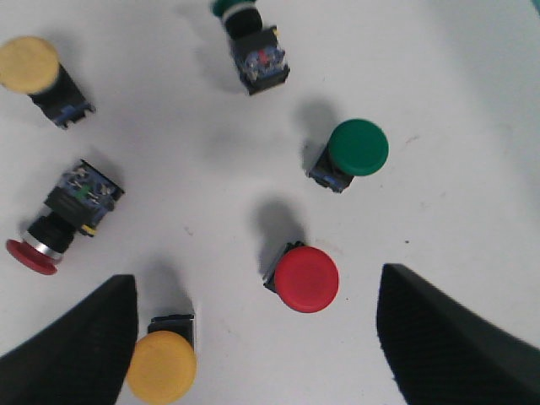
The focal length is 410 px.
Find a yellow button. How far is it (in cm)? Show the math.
Pixel: (29, 59)
Edge pixels: (29, 36), (29, 93)
Size in the image = 93 − 36 = 57 px
True size ≈ 3.5 cm
Depth = focal length × true size ÷ size in the image = 410 × 3.5 ÷ 57 = 25.2 cm
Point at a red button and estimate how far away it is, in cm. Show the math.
Pixel: (306, 276)
Edge pixels: (277, 265), (335, 294)
Size in the image = √((335 − 277)² + (294 − 265)²) = 65 px
True size ≈ 3.9 cm
Depth = focal length × true size ÷ size in the image = 410 × 3.9 ÷ 65 = 24.6 cm
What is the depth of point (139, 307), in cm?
30.3
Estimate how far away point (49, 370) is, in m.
0.068
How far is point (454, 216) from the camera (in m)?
0.336
